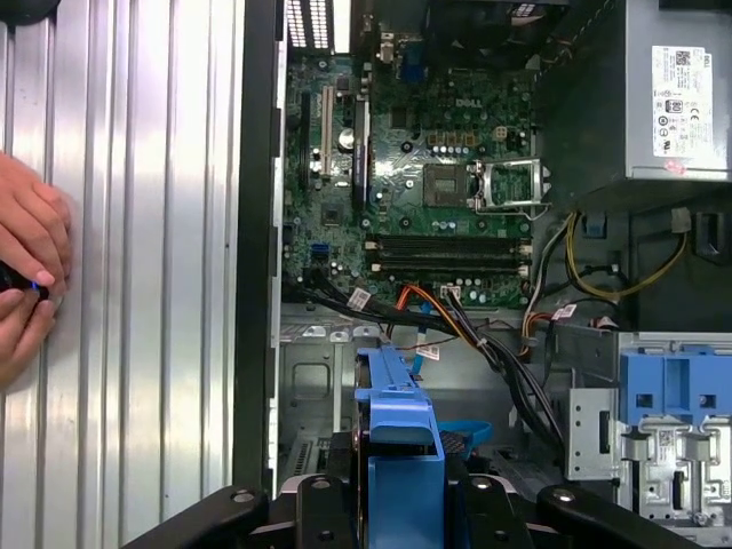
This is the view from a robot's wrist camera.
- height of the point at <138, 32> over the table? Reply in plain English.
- Its height is 0.0in.
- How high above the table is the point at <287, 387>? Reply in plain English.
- It's 0.0in up.
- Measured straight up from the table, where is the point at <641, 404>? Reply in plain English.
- Its height is 6.3in.
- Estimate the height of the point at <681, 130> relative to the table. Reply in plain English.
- It's 6.1in up.
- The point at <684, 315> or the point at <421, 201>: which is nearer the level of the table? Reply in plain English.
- The point at <421, 201> is lower.
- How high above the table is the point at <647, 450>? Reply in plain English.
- It's 6.4in up.
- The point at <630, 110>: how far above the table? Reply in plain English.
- Its height is 6.1in.
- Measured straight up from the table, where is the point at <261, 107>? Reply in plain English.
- It's 6.8in up.
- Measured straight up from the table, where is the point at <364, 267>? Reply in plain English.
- Its height is 0.7in.
